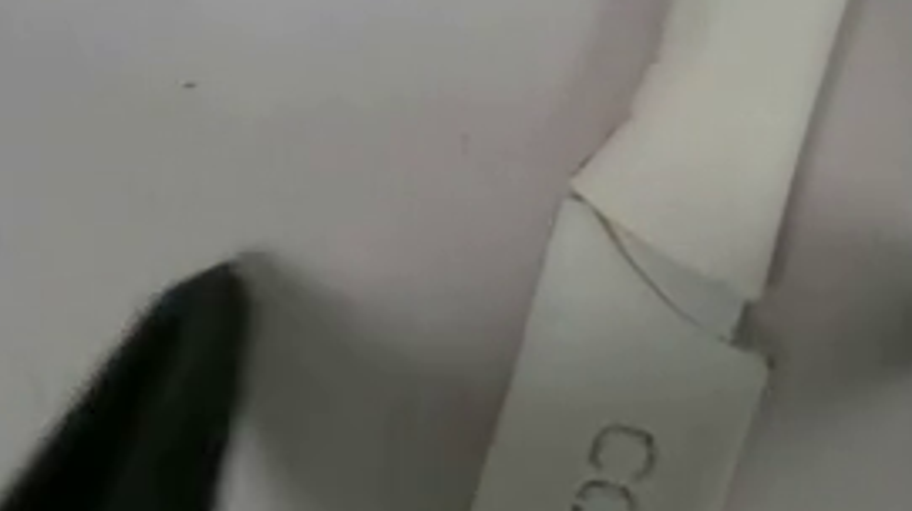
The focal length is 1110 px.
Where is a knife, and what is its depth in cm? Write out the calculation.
Location: (634, 398)
Endpoints: (537, 295), (767, 361)
Size in pixels = √((767 - 537)² + (361 - 295)²) = 239 px
Actual size ≈ 2.6 cm
Distance from the camera = focal length × actual size / size in pixels = 1110 × 2.6 / 239 = 12.1 cm
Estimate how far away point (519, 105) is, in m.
0.113
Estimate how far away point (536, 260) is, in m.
0.118
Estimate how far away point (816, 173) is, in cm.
11.6
